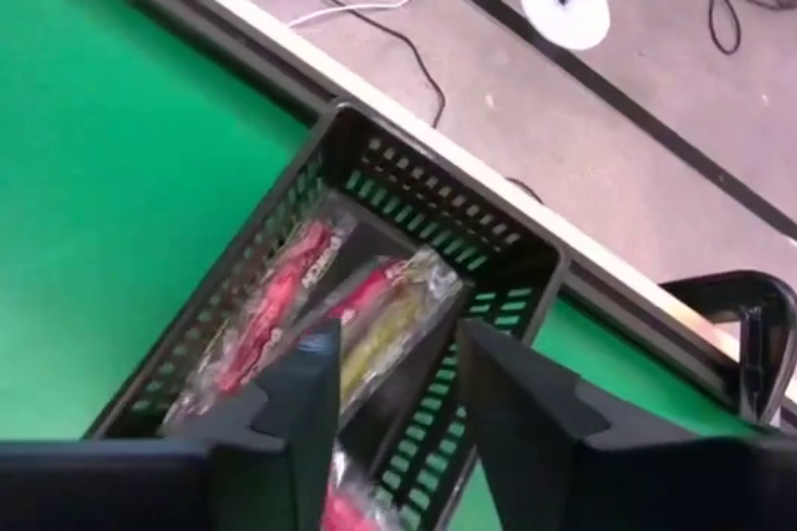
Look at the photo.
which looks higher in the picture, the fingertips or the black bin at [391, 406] The fingertips
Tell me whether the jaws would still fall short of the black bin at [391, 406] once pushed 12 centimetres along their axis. No
